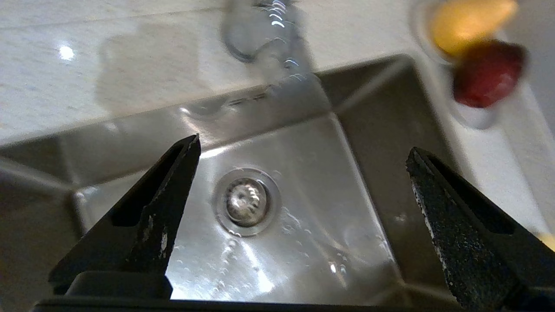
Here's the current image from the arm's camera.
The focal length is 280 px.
In this picture, how far from the camera is the spot at pixel column 496, row 50?
37.3 cm

What is the distance between the camera and the basin at column 325, row 195?
54.8 cm

Could you estimate how far the spot at pixel column 309, row 127 is from the camera?
57.5 cm

